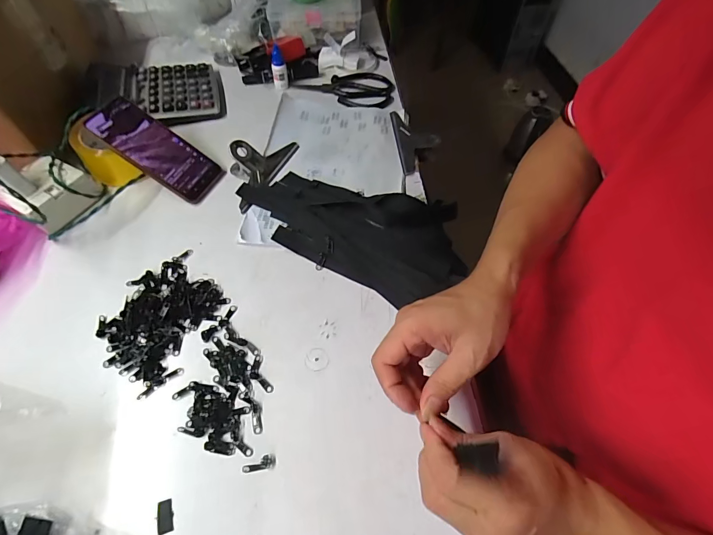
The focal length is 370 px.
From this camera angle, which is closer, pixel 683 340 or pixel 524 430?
pixel 683 340

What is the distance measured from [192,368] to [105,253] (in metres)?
0.215

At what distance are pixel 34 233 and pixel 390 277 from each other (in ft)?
1.523

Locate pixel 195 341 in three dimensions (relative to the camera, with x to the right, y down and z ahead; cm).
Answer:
(-17.8, 8.2, 41.0)

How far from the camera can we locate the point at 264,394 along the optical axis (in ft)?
1.244

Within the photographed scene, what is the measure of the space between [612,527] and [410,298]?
25.9 cm

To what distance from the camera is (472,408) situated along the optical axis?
36.2 centimetres

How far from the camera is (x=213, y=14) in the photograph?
823mm

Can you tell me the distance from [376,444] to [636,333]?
24.5cm

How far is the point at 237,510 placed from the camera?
325 millimetres

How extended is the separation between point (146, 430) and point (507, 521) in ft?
1.071

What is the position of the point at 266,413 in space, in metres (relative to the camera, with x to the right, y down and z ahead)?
(-0.089, 0.145, 0.369)

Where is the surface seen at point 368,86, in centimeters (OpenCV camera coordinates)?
(2.2, -33.0, 67.6)

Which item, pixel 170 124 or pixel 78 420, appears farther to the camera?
pixel 170 124

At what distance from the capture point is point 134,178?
0.511 m

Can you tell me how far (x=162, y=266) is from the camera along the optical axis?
460mm

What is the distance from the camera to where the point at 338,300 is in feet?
1.436

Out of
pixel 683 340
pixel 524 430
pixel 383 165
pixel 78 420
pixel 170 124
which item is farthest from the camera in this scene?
pixel 170 124

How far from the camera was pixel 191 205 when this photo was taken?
1.685ft

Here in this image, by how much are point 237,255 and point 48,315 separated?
215 mm

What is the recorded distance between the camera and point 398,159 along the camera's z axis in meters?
0.560

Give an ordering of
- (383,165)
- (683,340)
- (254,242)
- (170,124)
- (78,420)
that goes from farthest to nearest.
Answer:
(170,124)
(383,165)
(254,242)
(78,420)
(683,340)

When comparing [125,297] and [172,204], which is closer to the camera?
[125,297]
